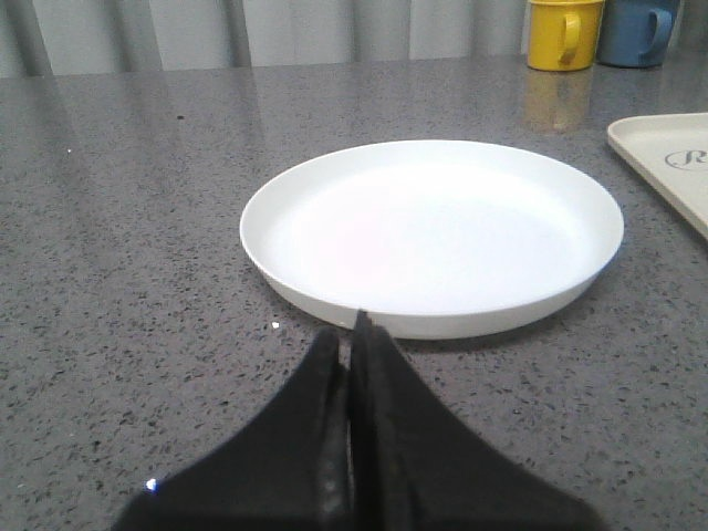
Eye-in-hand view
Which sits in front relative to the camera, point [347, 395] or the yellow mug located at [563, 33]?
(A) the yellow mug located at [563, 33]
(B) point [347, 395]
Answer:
(B)
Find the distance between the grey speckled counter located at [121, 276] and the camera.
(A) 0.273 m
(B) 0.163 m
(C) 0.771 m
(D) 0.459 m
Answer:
(A)
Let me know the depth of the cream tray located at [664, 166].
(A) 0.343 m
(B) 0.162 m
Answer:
(A)
